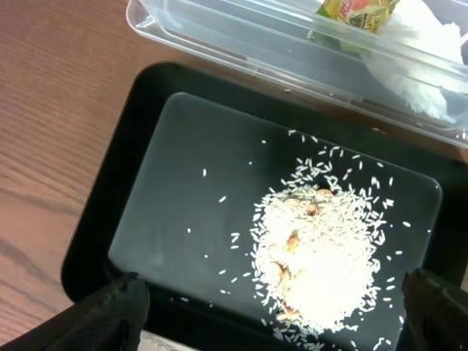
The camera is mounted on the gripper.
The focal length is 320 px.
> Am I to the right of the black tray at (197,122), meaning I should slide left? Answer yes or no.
Yes.
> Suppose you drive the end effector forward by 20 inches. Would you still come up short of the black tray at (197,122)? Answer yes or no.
No.
